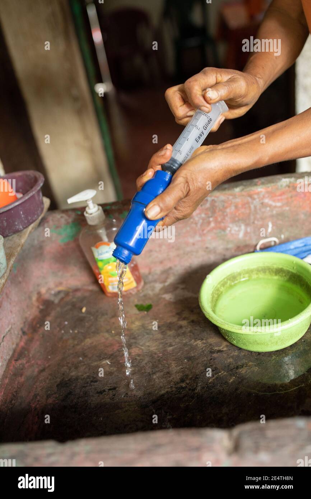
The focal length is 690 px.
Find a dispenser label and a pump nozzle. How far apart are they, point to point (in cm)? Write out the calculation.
Dispenser label: at (110, 267), depth ≈ 102.6 cm
Pump nozzle: at (91, 206), depth ≈ 99.7 cm
Offset in the image plane ≈ 9.3 cm
Depth offset = 102.6 − 99.7 = 2.9 cm
Straight-line distance = √(offset in the image plane² + depth offset²) = √(9.3² + 2.9²) = 9.7 cm
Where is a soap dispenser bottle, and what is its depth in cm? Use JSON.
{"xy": [103, 247], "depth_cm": 101.4}
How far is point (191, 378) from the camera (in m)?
0.888
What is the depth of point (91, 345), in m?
0.984
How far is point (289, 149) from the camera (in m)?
0.862
